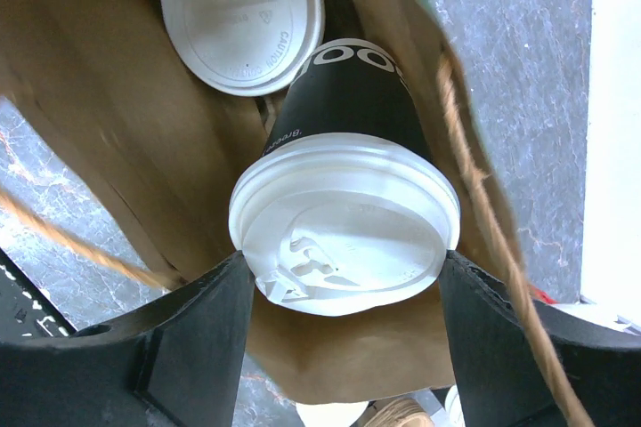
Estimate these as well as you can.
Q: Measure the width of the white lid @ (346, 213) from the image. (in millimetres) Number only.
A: 79
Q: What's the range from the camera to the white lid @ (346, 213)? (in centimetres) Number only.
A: 12.5
